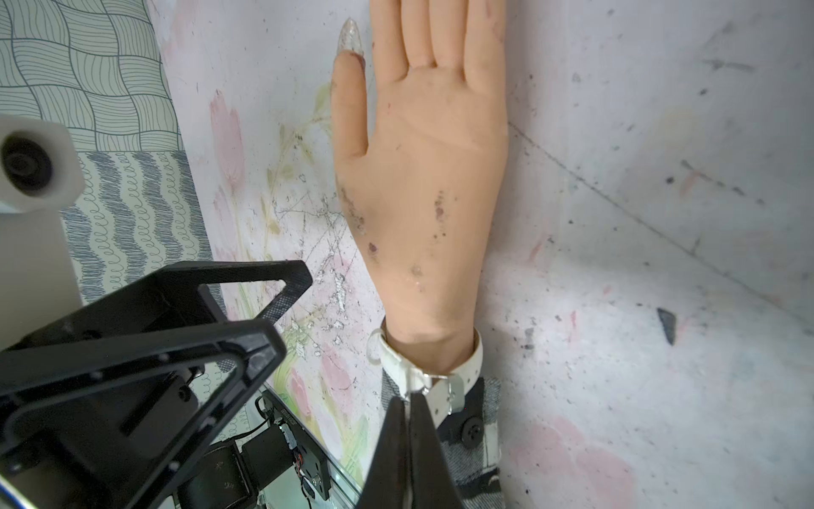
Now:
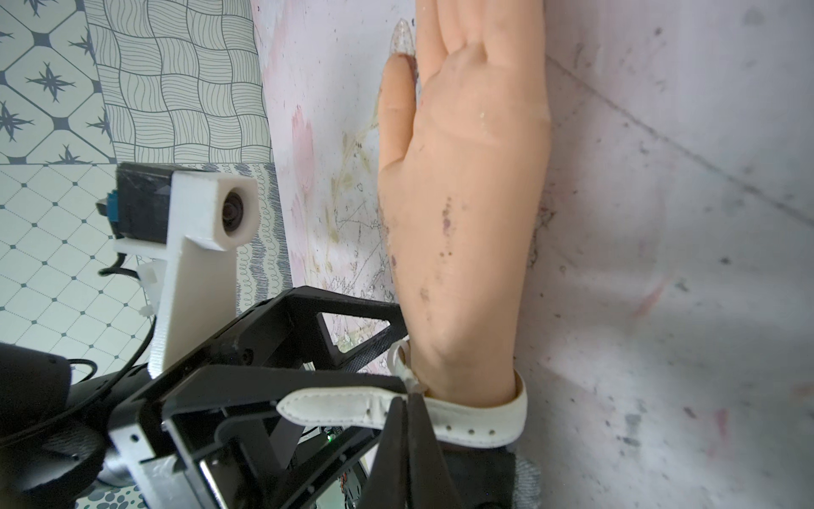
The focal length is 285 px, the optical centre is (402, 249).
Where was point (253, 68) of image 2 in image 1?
[147, 40]
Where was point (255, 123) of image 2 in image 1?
[156, 105]
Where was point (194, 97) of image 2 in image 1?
[66, 70]
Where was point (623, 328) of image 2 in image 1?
[521, 272]
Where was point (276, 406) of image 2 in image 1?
moved
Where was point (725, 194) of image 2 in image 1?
[568, 181]
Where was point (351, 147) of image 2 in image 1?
[290, 139]
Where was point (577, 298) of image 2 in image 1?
[493, 256]
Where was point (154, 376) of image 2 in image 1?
moved
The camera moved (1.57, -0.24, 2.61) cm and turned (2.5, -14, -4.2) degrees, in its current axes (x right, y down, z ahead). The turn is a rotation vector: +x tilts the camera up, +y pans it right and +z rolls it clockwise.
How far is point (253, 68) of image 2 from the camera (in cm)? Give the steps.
Match in image 1: (147, 40)
Lens distortion: small, but non-square pixels can throw off triangulation
Estimated depth ≈ 59.6 cm
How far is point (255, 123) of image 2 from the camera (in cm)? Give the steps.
Match in image 1: (156, 105)
Lens distortion: small, but non-square pixels can throw off triangulation
Estimated depth ≈ 60.8 cm
